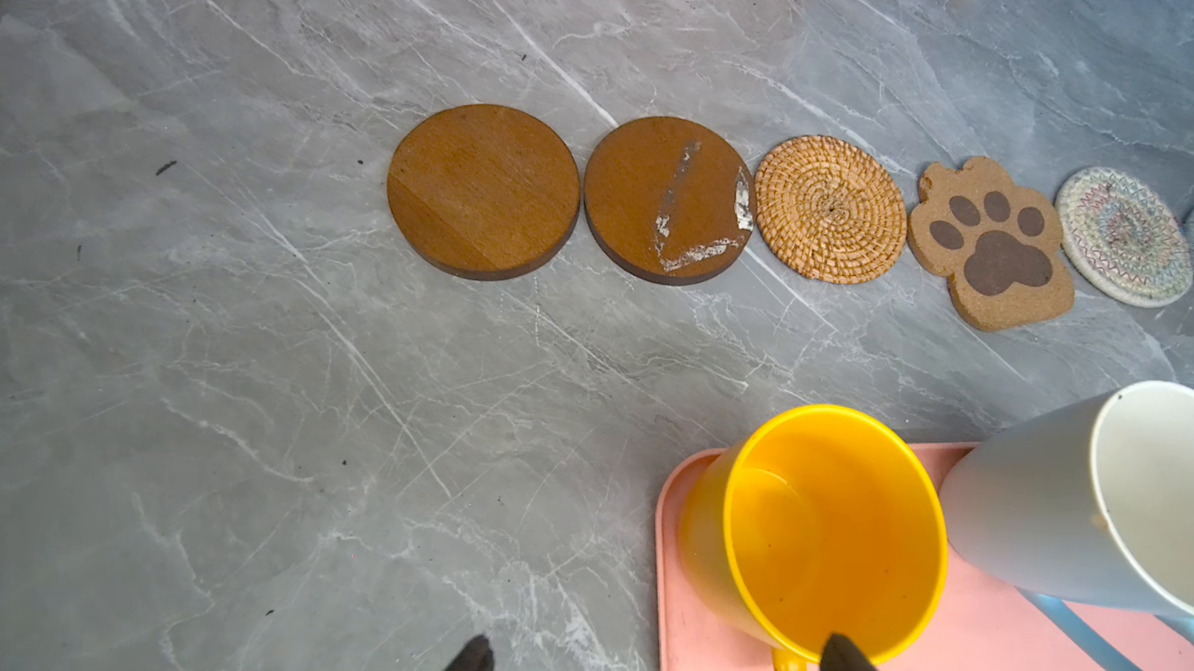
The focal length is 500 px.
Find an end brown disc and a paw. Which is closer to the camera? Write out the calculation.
End brown disc: pixel (481, 168), depth: about 29.8 cm
Paw: pixel (987, 233), depth: about 34.2 cm
Compare the depths: 29.8 < 34.2
Closer to the camera: end brown disc
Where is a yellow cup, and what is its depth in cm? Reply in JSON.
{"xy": [813, 524], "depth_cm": 25.7}
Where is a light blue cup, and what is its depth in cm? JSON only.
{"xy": [1161, 543], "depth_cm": 22.2}
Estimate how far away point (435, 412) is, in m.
0.26
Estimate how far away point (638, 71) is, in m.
0.35
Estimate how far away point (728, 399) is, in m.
0.29
